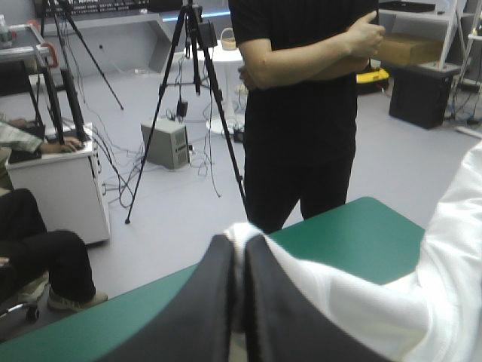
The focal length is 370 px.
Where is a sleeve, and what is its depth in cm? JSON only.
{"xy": [250, 18], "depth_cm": 98.2}
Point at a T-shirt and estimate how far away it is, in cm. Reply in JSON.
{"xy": [300, 124], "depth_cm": 114.3}
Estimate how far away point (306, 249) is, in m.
0.935
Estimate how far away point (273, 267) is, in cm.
9.4
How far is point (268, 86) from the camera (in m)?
1.022
